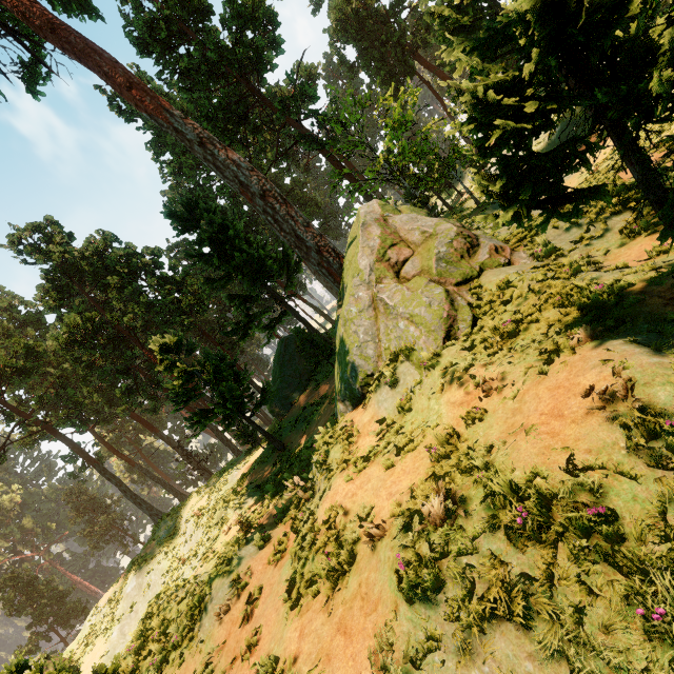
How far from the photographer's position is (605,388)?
3.92m

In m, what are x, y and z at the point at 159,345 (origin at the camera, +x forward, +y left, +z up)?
(16.67, 8.78, -0.44)

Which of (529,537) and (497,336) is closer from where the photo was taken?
(529,537)

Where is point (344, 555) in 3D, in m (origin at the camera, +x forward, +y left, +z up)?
(5.63, -0.13, -3.65)

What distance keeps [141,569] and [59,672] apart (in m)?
24.2

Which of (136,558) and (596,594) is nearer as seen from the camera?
(596,594)

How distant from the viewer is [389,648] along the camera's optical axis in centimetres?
374

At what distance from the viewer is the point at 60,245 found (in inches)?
1247

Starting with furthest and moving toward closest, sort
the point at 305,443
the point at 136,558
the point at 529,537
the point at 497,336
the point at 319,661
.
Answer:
1. the point at 136,558
2. the point at 305,443
3. the point at 497,336
4. the point at 319,661
5. the point at 529,537

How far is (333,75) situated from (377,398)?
273 ft

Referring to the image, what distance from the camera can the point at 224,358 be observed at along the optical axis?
17.2 m

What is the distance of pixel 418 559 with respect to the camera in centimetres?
394

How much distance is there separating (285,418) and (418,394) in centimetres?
1398

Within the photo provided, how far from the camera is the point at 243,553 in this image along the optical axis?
1022 centimetres

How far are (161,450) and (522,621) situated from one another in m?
91.4

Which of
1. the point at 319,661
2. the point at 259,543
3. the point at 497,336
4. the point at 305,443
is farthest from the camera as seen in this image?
the point at 305,443

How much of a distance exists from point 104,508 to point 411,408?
7602cm

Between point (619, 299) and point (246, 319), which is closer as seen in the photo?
point (619, 299)

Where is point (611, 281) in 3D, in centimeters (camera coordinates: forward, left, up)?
(610, -497, 100)

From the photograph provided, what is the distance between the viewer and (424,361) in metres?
7.84

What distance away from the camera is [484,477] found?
4172 millimetres

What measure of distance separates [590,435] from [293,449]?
48.8 feet

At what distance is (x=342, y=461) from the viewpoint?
8516 mm
